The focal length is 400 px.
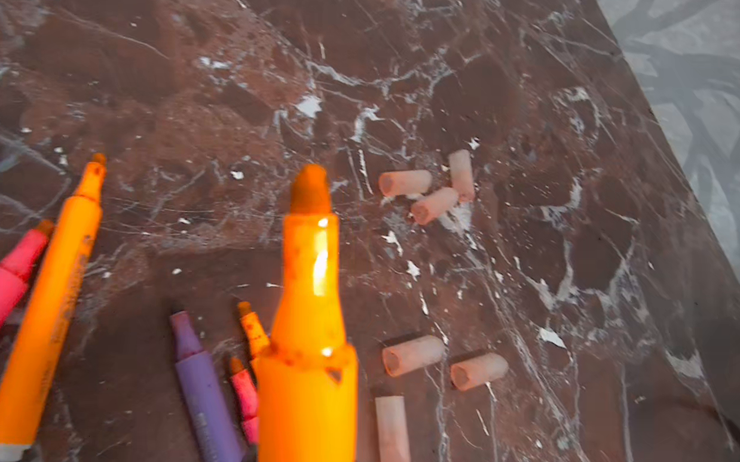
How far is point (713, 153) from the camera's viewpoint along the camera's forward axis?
25.70 inches

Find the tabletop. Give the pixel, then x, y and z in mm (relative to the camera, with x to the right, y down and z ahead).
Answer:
(294,20), at (-57, -143, 296)

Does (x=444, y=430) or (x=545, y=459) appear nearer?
(x=444, y=430)

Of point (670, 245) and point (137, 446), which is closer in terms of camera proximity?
point (137, 446)

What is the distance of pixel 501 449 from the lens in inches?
10.33

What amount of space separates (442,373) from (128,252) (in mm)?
192

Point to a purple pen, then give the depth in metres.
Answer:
(208, 404), 0.161 metres

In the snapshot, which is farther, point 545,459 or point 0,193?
point 545,459

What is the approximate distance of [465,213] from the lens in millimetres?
326

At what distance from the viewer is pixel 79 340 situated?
0.151 metres

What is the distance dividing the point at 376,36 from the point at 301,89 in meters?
0.104

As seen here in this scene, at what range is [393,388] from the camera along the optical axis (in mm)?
233

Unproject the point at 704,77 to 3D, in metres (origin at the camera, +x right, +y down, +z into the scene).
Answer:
(0.457, -0.198, 0.655)

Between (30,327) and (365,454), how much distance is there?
0.165 m

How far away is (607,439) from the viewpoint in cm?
32.3

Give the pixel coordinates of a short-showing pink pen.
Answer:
[244, 398]

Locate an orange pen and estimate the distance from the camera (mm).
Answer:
(309, 330), 55 mm

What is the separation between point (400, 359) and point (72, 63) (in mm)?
229

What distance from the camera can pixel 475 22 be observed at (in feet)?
1.463

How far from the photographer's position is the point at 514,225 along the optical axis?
355mm

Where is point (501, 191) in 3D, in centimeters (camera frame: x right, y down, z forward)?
(10.6, -2.9, 36.3)
